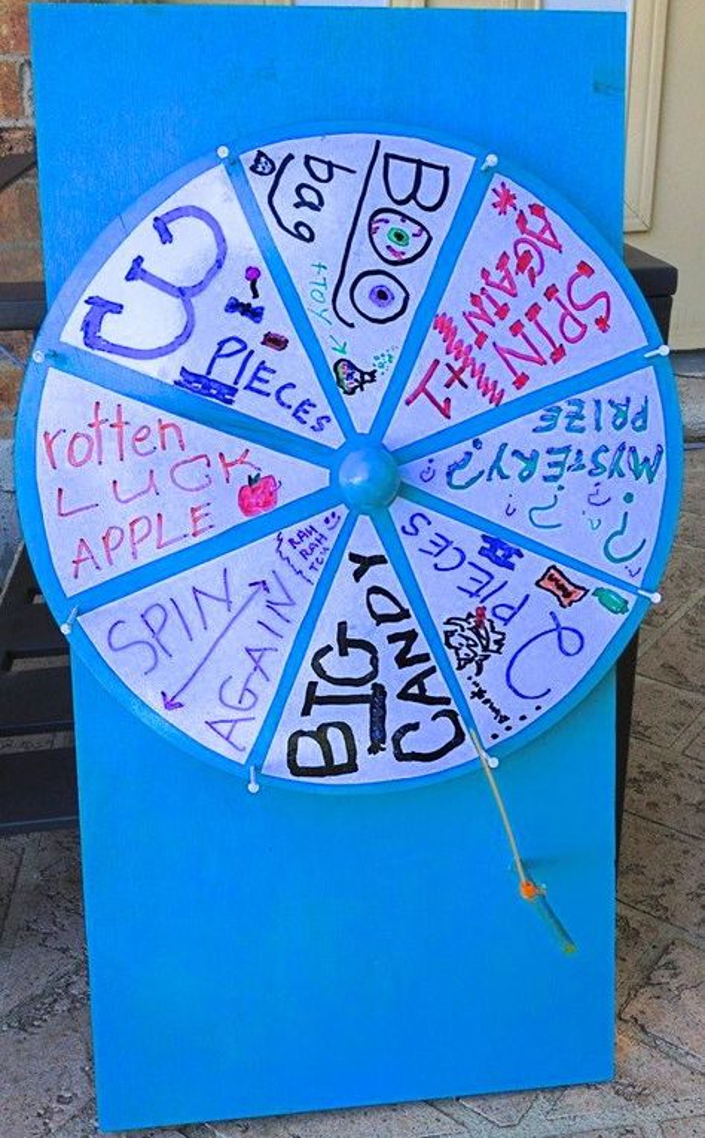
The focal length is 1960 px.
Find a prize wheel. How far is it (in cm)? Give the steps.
Location: (348, 457)
Edge pixels: (45, 591), (652, 323)
Span in pixels = sqrt((652 - 45)**2 + (591 - 323)**2) = 664 px
Actual span ~ 60.6 cm
Distance = focal length * actual span / span in pixels = 1960 * 60.6 / 664 = 178.9 cm
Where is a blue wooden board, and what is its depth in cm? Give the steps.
Location: (284, 872)
Edge pixels: (311, 15), (347, 1104)
Span in pixels = sqrt((347 - 311)**2 + (1104 - 15)**2) = 1090 px
Actual span ~ 106.5 cm
Distance = focal length * actual span / span in pixels = 1960 * 106.5 / 1090 = 191.5 cm
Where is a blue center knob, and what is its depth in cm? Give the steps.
Location: (368, 478)
Edge pixels: (366, 512), (371, 444)
Span in pixels = sqrt((371 - 366)**2 + (512 - 444)**2) = 68 px
Actual span ~ 6.2 cm
Distance = focal length * actual span / span in pixels = 1960 * 6.2 / 68 = 178.7 cm
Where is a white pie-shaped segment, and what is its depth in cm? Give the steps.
Location: (360, 241)
Edge pixels: (354, 134), (366, 429)
Span in pixels = sqrt((366 - 354)**2 + (429 - 134)**2) = 295 px
Actual span ~ 26.3 cm
Distance = focal length * actual span / span in pixels = 1960 * 26.3 / 295 = 174.7 cm
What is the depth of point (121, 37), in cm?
173.8
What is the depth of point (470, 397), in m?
1.790
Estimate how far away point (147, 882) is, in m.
1.899
